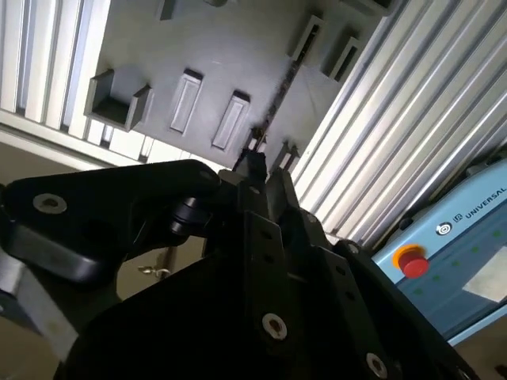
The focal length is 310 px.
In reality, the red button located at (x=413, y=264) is 1 inch wide.
